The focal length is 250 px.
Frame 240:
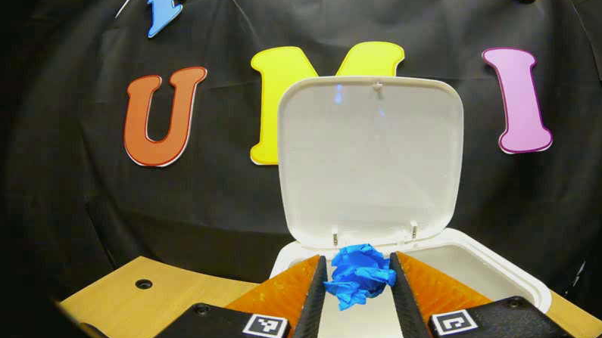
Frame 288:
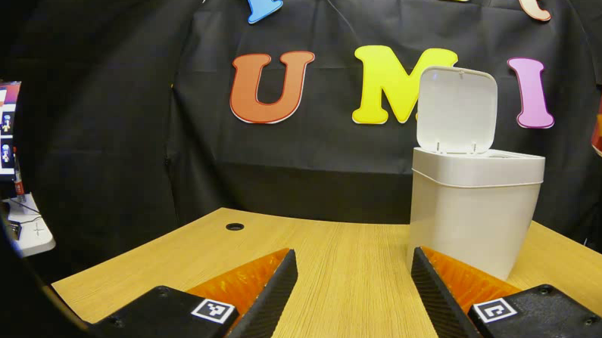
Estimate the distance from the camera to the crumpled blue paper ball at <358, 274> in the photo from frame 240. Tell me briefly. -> About 11.7 cm.
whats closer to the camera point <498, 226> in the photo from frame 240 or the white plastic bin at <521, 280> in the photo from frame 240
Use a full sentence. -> The white plastic bin at <521, 280> in the photo from frame 240 is closer.
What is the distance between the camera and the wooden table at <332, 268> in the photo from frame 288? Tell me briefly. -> Approximately 44.2 cm.
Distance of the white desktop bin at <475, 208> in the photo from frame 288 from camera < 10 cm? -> No
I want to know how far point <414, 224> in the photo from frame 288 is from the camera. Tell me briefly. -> 39.6 cm, roughly.
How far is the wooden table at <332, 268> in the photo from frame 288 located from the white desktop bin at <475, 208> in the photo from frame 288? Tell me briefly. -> It's about 30.4 cm.
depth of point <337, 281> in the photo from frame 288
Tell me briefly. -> Its depth is about 39.5 cm.
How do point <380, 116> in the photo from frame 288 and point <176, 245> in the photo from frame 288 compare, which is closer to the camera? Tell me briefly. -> Going with point <176, 245> in the photo from frame 288.
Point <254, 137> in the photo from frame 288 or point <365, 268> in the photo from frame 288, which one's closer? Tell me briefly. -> Point <365, 268> in the photo from frame 288.
